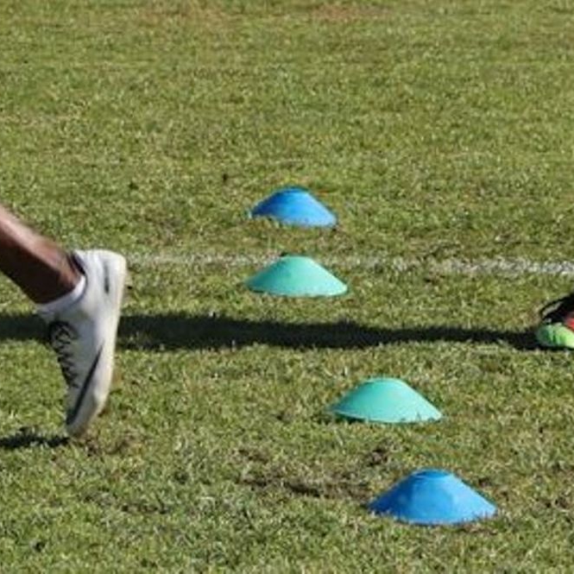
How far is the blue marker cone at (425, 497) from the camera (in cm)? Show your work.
Opposite edges: (369, 506), (496, 507)
Actual span: about 28.3 cm
Span in the image = sqrt((496 - 369)^2 + (507 - 506)^2) = 127 px
Focal length: about 3930 px
Distance from the camera = focal length * actual span / span in the image = 3930 * 28.3 / 127 = 875.7 cm
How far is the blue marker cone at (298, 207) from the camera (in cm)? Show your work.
Opposite edges: (252, 208), (336, 218)
Actual span: about 32.1 cm
Span in the image = sqrt((336 - 252)^2 + (218 - 208)^2) = 85 px
Distance from the camera = focal length * actual span / span in the image = 3930 * 32.1 / 85 = 1484.2 cm
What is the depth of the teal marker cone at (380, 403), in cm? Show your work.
Opposite edges: (331, 407), (442, 415)
Actual span: about 29.0 cm
Span in the image = sqrt((442 - 331)^2 + (415 - 407)^2) = 111 px
Distance from the camera = focal length * actual span / span in the image = 3930 * 29.0 / 111 = 1026.8 cm
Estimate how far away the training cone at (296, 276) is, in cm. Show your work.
Opposite edges: (246, 284), (346, 284)
Actual span: about 32.6 cm
Span in the image = 346 - 246 = 100 px
Distance from the camera = focal length * actual span / span in the image = 3930 * 32.6 / 100 = 1281.2 cm
